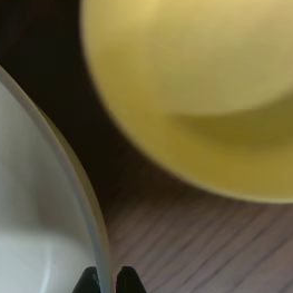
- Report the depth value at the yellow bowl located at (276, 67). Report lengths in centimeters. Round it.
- 15 cm
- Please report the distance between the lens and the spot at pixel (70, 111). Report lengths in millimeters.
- 164 mm
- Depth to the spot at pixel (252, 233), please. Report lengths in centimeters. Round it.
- 15 cm
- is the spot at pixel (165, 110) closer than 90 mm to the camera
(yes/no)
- no
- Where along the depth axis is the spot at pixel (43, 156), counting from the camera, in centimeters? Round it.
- 13 cm
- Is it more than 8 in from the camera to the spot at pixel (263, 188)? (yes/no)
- no
